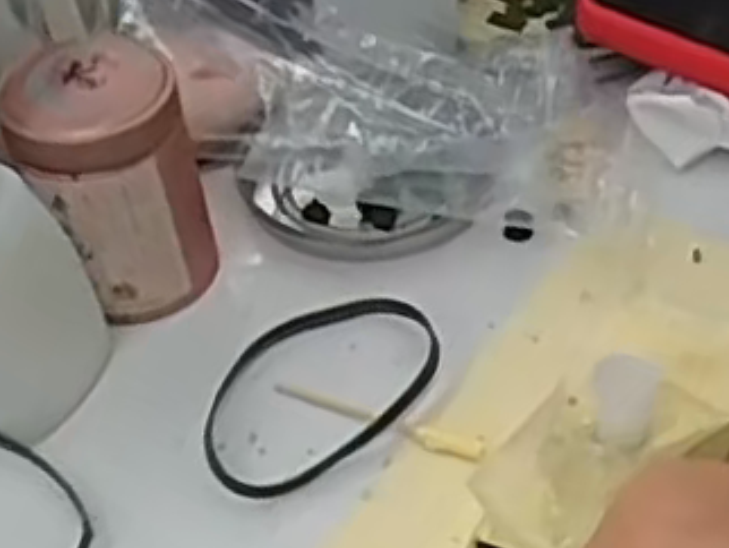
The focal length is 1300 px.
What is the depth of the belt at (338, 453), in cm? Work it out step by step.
Endpoints: (208, 467), (430, 319)
Real size ≈ 6.9 cm
Size in the image = √((430 − 208)² + (467 − 319)²) = 267 px
Depth = focal length × real size / size in the image = 1300 × 6.9 / 267 = 33.6 cm
